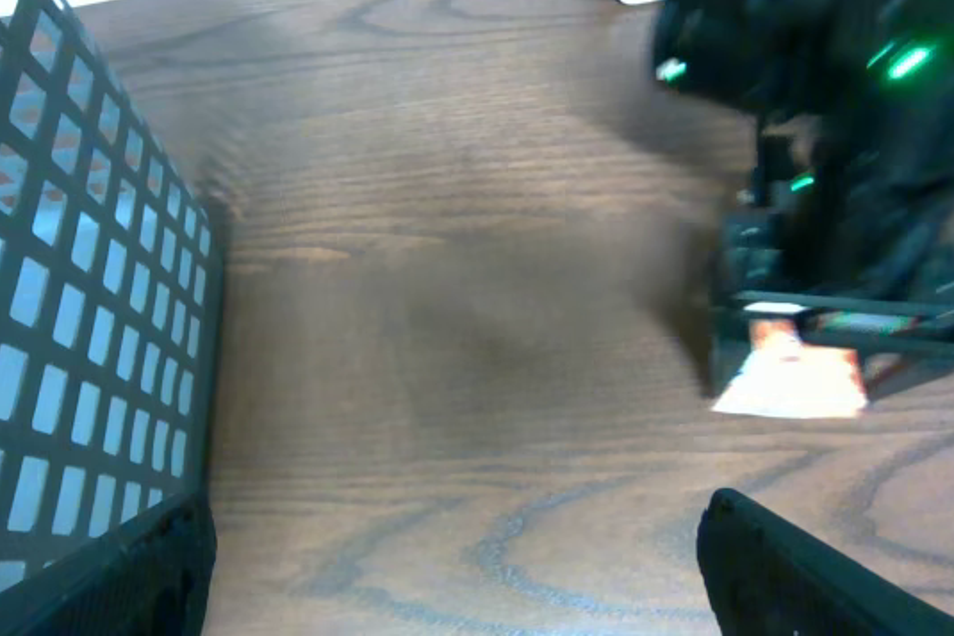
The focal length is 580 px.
Measured left/right from the fingertips, the grey basket at column 52, row 255 sits 16.6 cm to the left.
The approach-axis offset between the TCP and the grey basket at column 52, row 255 is 15.3 cm.
